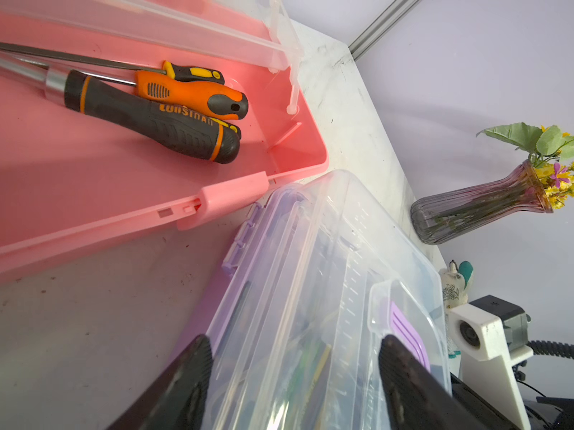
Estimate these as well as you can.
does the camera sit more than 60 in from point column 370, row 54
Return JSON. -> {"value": false}
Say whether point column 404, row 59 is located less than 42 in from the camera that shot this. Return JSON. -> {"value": true}
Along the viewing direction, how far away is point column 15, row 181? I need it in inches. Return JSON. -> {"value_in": 5.6}
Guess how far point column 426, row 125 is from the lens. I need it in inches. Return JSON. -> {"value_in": 23.8}
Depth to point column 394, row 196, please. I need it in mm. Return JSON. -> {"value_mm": 479}
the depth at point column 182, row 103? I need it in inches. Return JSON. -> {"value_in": 8.0}
